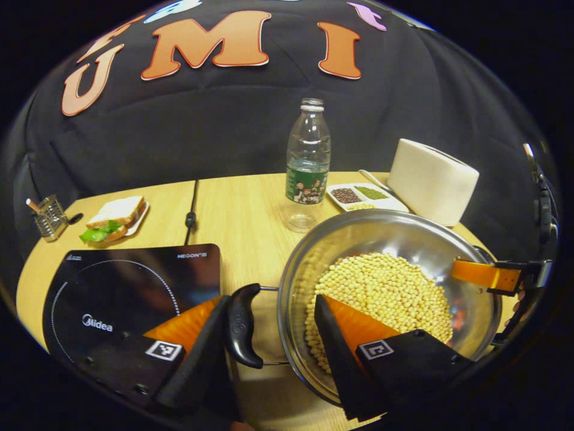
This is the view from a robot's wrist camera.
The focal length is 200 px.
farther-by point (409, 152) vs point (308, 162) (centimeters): 10
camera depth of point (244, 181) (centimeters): 48
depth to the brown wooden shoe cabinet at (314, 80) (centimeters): Brown wooden shoe cabinet not found.
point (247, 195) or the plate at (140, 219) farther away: point (247, 195)
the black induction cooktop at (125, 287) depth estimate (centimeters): 13
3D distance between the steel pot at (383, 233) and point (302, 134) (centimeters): 18
